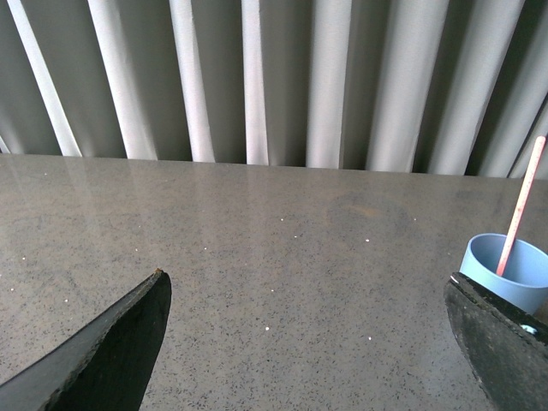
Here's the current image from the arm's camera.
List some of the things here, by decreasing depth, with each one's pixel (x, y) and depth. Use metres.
white curtain: [437, 86]; 0.639 m
light blue cup: [523, 283]; 0.353 m
pink straw: [536, 154]; 0.322 m

